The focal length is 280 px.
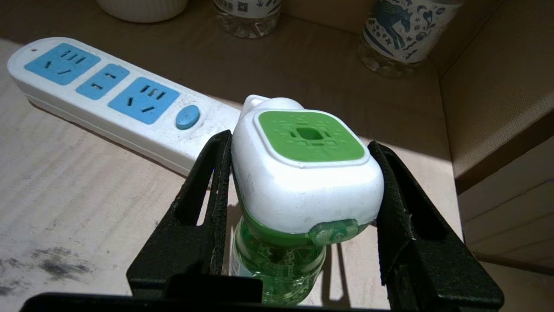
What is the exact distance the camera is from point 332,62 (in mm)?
294

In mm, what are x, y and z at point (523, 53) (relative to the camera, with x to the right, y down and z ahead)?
(176, -75, 198)

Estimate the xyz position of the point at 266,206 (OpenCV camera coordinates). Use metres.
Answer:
(-0.004, 0.015, 0.083)

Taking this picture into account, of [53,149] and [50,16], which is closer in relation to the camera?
[53,149]

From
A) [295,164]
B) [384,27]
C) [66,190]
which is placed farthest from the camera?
[384,27]

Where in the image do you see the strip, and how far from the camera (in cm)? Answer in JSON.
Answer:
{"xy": [117, 100], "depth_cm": 18.7}

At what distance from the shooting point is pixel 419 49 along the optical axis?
0.257 m

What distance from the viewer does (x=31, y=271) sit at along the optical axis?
15.3cm

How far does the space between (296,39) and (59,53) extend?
21.5 cm

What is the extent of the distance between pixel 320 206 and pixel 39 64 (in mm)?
224

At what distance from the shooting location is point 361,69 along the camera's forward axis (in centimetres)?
29.3

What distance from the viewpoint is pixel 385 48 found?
26.3 cm

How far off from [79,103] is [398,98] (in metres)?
0.269

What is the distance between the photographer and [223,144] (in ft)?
0.371

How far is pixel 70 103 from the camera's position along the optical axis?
0.598 feet

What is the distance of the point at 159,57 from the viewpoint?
10.23 inches

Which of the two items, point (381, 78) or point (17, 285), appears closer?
point (17, 285)

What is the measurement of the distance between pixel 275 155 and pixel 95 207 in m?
0.149
